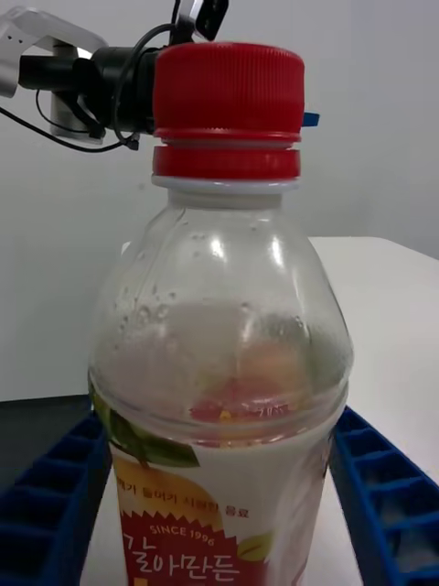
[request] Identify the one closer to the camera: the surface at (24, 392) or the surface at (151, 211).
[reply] the surface at (151, 211)
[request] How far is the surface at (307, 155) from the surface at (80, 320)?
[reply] 1.0 metres
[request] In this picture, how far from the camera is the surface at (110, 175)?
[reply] 1.1 metres
